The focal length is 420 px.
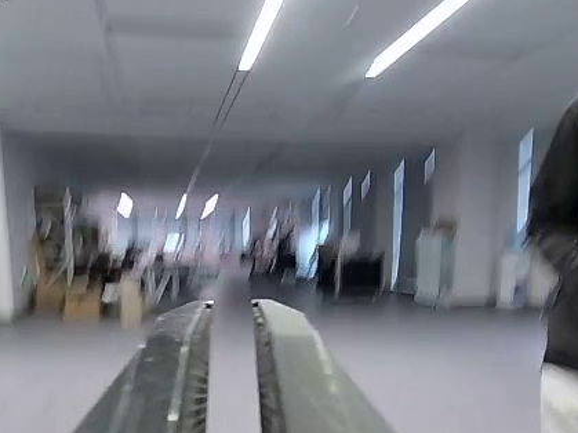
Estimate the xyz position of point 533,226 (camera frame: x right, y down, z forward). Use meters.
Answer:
(0.542, 0.031, 1.029)

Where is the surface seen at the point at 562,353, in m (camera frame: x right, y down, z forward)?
(0.569, 0.292, 0.923)

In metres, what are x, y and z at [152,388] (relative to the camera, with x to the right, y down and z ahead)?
(-0.021, 0.026, 0.059)

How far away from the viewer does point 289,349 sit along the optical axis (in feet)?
0.230

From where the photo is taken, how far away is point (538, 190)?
103.0 cm

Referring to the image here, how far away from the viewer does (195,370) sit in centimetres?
6.4

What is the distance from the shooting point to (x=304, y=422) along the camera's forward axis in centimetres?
5.7

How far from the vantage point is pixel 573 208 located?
3.224 feet

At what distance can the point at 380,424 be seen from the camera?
2.41 inches

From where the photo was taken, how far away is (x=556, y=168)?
1005 mm

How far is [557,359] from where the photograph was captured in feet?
3.039

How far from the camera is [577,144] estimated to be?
3.233 ft
